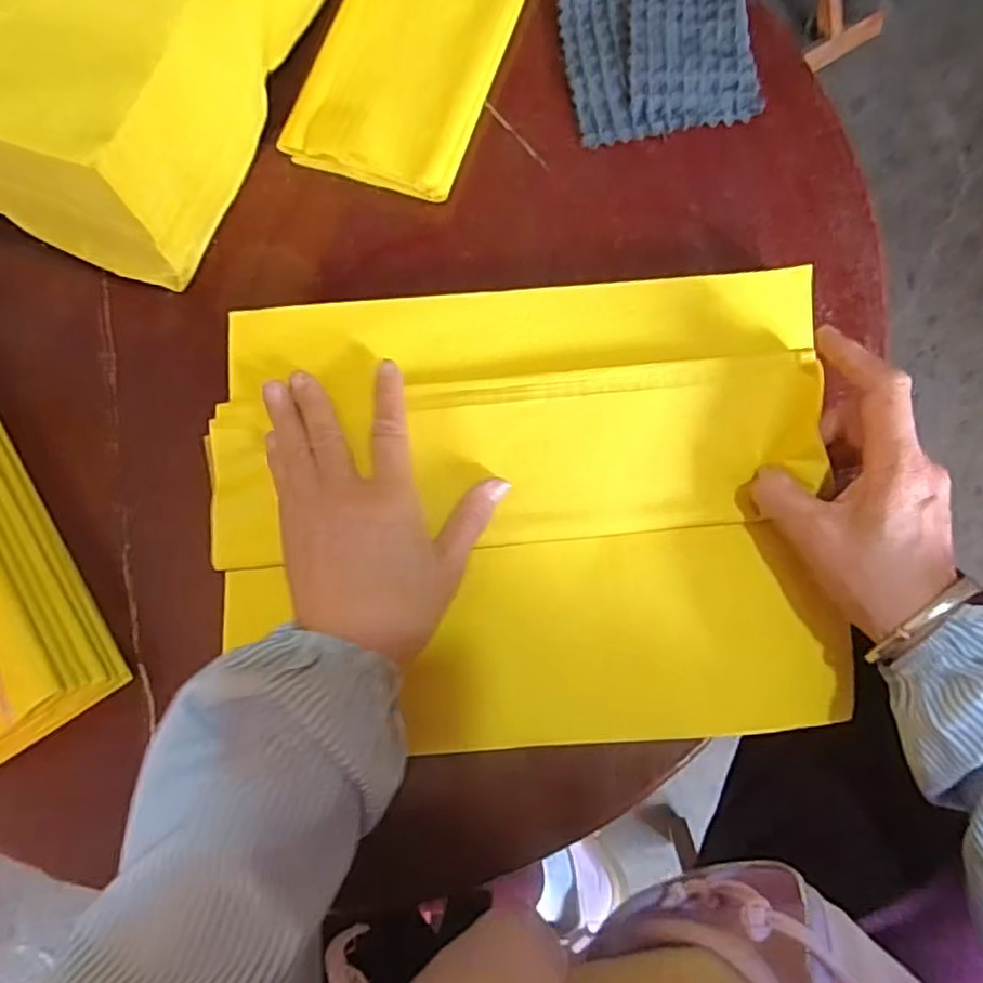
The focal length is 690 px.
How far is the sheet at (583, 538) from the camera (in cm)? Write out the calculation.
Edge pixels: (208, 473), (828, 473)
Real span ≈ 35.6 cm
Apparent span = 828 - 208 = 620 px
Distance from the camera = focal length × real span / apparent span = 690 × 35.6 / 620 = 39.6 cm
